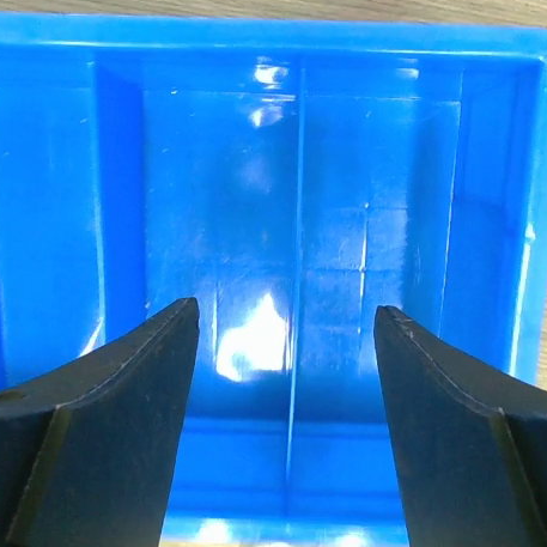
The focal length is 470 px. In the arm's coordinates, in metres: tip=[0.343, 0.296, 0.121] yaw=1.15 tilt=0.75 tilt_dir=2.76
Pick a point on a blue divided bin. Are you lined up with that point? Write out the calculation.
Blue divided bin: pixel (299, 176)
Spot straight below the gripper: (294, 269)
Gap right in the image ≈ 0.003 m
Gap up in the image ≈ 0.048 m
Image right, in the arm's axes = (cos(yaw), sin(yaw)) = (cos(1.15), sin(1.15)) = (0.408, 0.913)
Image up, in the arm's axes = (-sin(yaw), cos(yaw)) = (-0.913, 0.408)
Move = gap right × image right + gap up × image up = 0.003 × (0.408, 0.913) + 0.048 × (-0.913, 0.408) = (-0.043, 0.022) m
Goal = tip + move = (0.343, 0.296) + (-0.043, 0.022) = (0.300, 0.318) m
Distance to move = √((-0.043)² + 0.022²) = 0.048 m
Lined up (within 0.02 m)? 0.048 ≥ 0.02, so no
